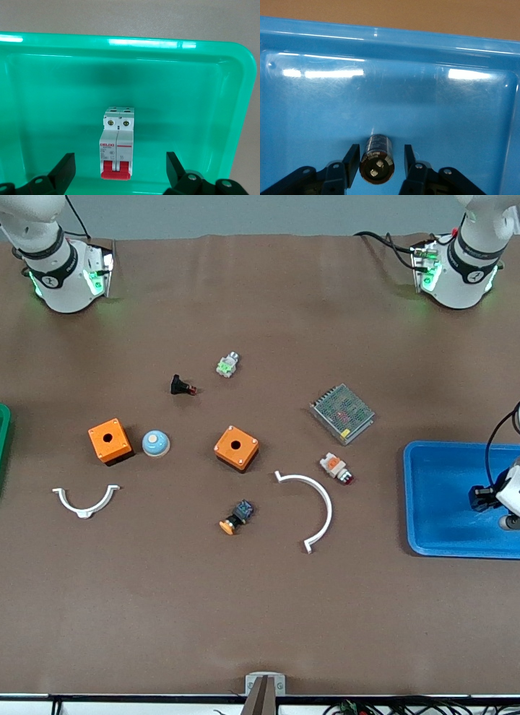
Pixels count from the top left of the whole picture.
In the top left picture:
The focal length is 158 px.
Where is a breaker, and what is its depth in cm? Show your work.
Pixel: (117, 143)
Edges: (99, 142), (133, 144)
Size in pixels = sqrt((133 - 99)^2 + (144 - 142)^2) = 34 px
Physical size ≈ 3.5 cm
Depth = focal length * physical size / size in pixels = 158 * 3.5 / 34 = 16.3 cm
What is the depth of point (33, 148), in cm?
24.4
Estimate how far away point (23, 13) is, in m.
0.192
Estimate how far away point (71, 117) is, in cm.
22.8
